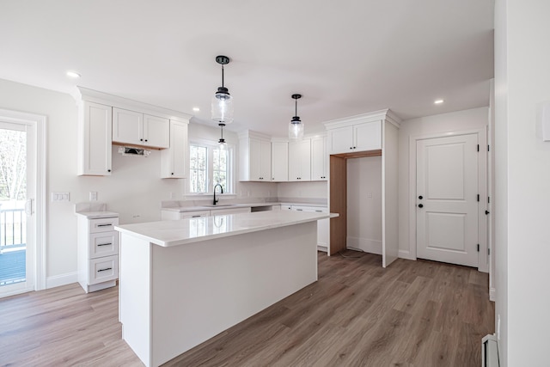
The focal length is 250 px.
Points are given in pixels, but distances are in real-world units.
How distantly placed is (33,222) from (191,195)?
83.4 inches

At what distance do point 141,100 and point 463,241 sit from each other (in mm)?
5272

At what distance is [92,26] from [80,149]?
1.90 meters

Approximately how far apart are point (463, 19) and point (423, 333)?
99.4 inches

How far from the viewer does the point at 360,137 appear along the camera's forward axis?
163 inches

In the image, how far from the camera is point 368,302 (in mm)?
2752

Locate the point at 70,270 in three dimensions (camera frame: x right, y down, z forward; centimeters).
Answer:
(-271, 115, 328)

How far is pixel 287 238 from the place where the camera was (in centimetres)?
287

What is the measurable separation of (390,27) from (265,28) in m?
0.95

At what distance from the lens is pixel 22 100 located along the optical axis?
2.98 metres

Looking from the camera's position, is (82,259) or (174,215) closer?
(82,259)

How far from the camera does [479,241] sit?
3.75m

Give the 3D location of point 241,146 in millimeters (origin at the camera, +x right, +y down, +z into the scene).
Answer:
(-724, -808, 5434)

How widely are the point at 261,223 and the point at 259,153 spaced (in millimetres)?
3362

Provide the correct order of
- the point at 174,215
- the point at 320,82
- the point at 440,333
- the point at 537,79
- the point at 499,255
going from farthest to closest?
the point at 174,215, the point at 320,82, the point at 440,333, the point at 499,255, the point at 537,79

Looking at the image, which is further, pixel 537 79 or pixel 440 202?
pixel 440 202

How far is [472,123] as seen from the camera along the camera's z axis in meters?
3.82

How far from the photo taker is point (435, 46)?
215cm

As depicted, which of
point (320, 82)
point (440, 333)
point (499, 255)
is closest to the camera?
point (499, 255)

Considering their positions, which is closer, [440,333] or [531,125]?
[531,125]

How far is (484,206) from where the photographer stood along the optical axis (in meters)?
3.72

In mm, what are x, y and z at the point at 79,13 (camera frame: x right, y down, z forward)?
(-1385, -1205, 1760)

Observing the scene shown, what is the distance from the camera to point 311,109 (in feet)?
12.7
